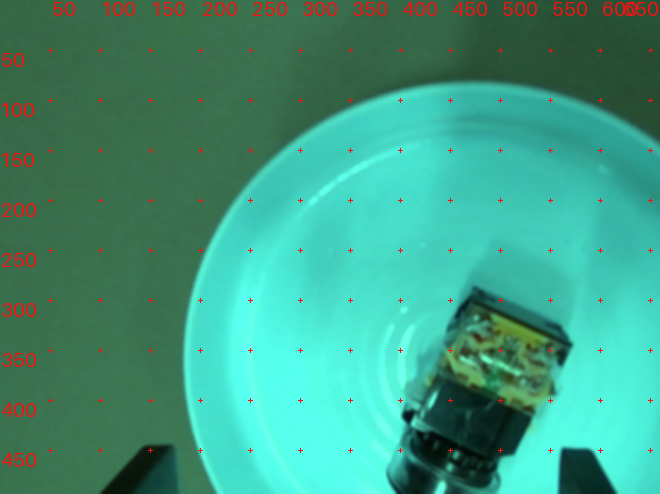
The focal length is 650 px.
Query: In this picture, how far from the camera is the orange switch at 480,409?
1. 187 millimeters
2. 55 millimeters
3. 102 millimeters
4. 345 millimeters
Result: 1
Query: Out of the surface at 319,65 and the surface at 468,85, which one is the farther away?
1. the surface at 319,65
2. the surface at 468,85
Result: 1
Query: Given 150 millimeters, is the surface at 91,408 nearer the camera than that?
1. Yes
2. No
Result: 2
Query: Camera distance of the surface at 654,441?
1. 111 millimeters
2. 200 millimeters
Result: 2
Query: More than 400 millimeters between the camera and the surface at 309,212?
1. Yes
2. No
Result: 2
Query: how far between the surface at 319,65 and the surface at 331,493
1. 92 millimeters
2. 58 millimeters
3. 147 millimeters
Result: 3
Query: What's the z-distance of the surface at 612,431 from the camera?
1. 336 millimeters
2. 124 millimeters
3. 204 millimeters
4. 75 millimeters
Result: 3
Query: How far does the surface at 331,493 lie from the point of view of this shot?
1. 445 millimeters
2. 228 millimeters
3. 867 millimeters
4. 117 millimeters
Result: 2
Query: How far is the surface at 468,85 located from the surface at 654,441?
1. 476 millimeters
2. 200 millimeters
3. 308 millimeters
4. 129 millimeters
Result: 4
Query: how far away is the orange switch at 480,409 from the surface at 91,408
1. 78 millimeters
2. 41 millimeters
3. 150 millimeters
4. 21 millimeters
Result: 3
